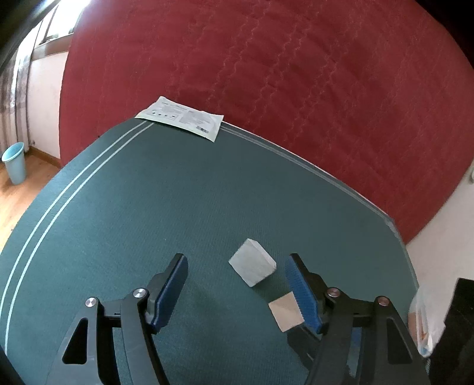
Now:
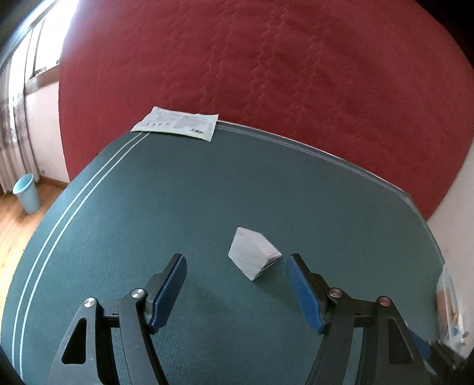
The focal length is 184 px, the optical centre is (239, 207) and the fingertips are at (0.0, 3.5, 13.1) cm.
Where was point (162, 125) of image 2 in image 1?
[168, 116]
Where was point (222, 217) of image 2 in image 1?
[223, 219]
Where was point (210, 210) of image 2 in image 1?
[211, 210]
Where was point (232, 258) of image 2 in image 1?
[232, 264]
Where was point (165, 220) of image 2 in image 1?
[166, 215]
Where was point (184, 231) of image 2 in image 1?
[184, 229]
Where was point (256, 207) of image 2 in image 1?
[255, 213]
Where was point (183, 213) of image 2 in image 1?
[184, 211]
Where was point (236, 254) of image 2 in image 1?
[238, 259]
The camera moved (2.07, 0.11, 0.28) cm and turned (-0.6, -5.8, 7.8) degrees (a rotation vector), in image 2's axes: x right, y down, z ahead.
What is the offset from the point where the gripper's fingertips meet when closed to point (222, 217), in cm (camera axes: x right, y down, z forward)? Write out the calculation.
Same point in image 1: (223, 219)
Lens distortion: small
Corrected for the turn = (223, 219) rotated by (0.6, 5.8, -7.8) degrees = (243, 218)
Shift in x = 243 - 222 = 21 px
Pixels from centre = 243 - 239 = 4 px
Depth = (focal length × move right - pixels from centre × move ahead) / shift = (184 × 2.07 - 4 × 0.28) / 21 = (380.88 - 1.12) / 21 = 379.76 / 21 = 18.1 cm
Right of the camera = (x - centre x) × depth / focal length = (222 - 239) × 18.1 / 184 = -1.7 cm
Down from the camera = (y - centre y) × depth / focal length = (217 - 207) × 18.1 / 184 = 1.0 cm
Offset = (right, down, depth) - fingertips = (-1.7, 1.0, 18.1) - (0.0, 3.5, 13.1) = (-1.7, -2.5, 5.0) cm
Between the fingers? no
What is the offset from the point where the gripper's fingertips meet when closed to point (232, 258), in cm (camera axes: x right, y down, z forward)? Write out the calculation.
Same point in image 1: (232, 264)
Lens distortion: small
Corrected for the turn = (232, 264) rotated by (0.6, 5.8, -7.8) degrees = (258, 261)
Shift in x = 258 - 232 = 26 px
Pixels from centre = 258 - 239 = 19 px
Depth = (focal length × move right - pixels from centre × move ahead) / shift = (184 × 2.07 - 19 × 0.28) / 26 = (380.88 - 5.32) / 26 = 375.56 / 26 = 14.4 cm
Right of the camera ≈ -0.5 cm
Down from the camera ≈ 4.2 cm
Offset = (right, down, depth) - fingertips = (-0.5, 4.2, 14.4) - (0.0, 3.5, 13.1) = (-0.5, 0.7, 1.3) cm
Between the fingers? maybe
